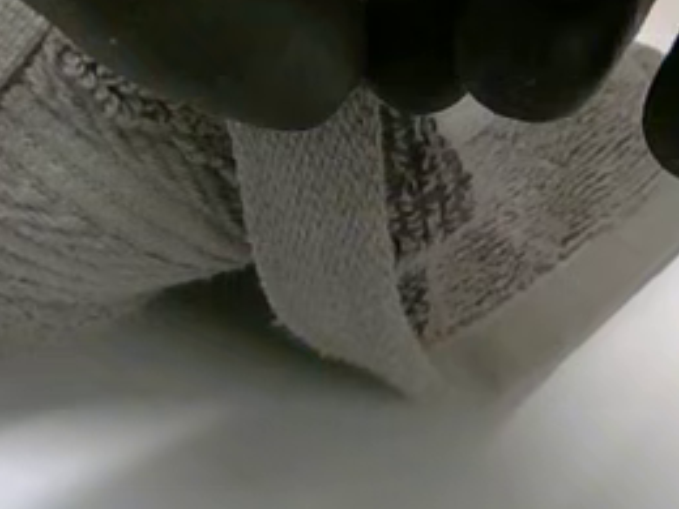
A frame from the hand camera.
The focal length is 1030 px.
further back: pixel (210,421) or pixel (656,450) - Pixel (656,450).
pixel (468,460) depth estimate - 19.2 cm.
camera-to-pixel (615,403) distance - 22.1 cm.
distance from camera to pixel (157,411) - 17.8 cm.
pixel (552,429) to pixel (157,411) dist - 8.0 cm.
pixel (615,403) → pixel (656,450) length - 1.4 cm.
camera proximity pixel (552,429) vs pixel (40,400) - Pixel (40,400).
